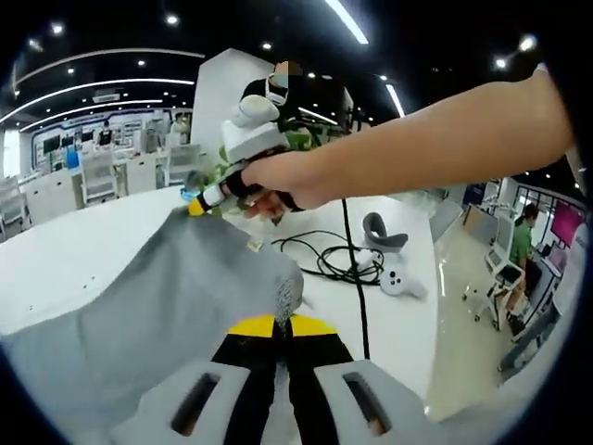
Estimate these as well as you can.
the spot at pixel (x=362, y=320) or the spot at pixel (x=133, y=239) nearer camera = spot at pixel (x=362, y=320)
camera-to-spot at pixel (x=154, y=156) distance (cm) = 200
the spot at pixel (x=420, y=318) depth from viewpoint (cm) = 33
depth at the spot at pixel (x=432, y=290) (cm) = 42
range to the spot at pixel (x=371, y=241) (cm) = 59
camera-to-spot at pixel (x=292, y=178) distance (cm) = 19
range the spot at pixel (x=371, y=241) to the spot at pixel (x=362, y=320) (cm) = 32
